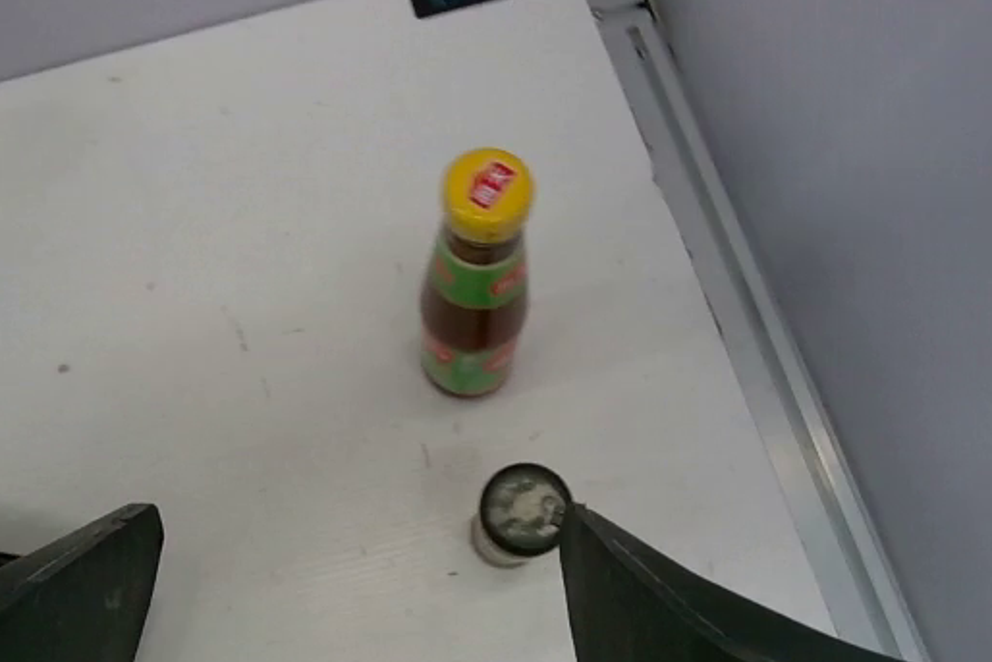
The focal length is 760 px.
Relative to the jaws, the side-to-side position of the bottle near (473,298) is 0.040 meters to the right.
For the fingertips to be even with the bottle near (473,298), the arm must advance 0.165 meters.
